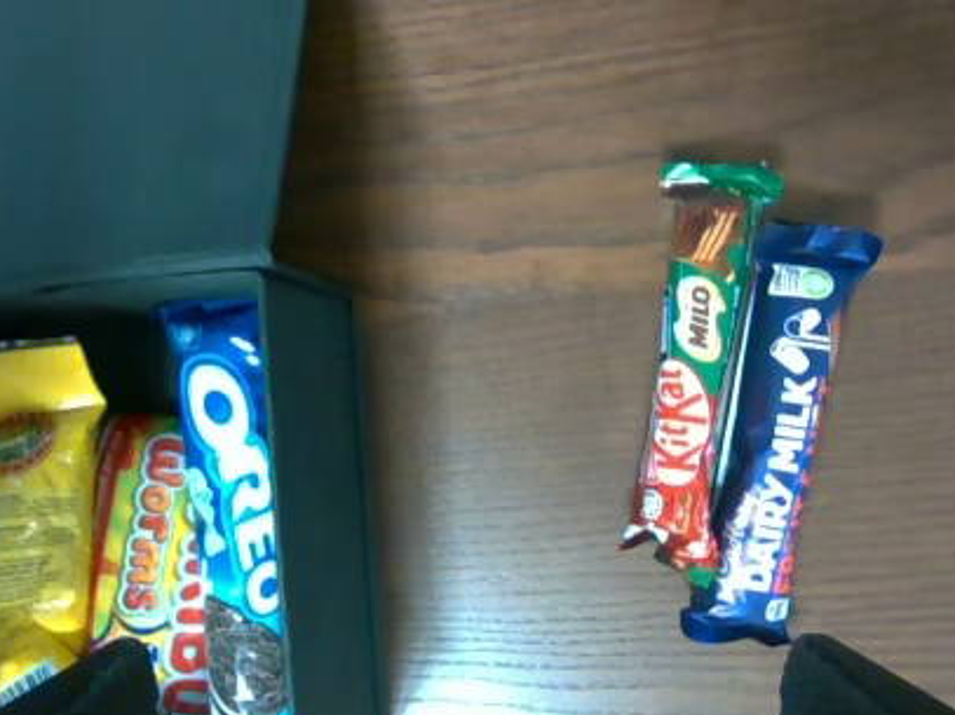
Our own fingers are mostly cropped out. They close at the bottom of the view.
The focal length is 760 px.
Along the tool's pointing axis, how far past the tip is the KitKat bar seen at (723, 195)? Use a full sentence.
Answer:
Depth-wise, along the approach, the KitKat bar seen at (723, 195) lies in front of the fingers by 186 millimeters.
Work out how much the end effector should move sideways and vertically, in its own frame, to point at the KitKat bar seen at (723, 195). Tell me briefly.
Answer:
You'd move 86 millimeters right and 34 millimeters up.
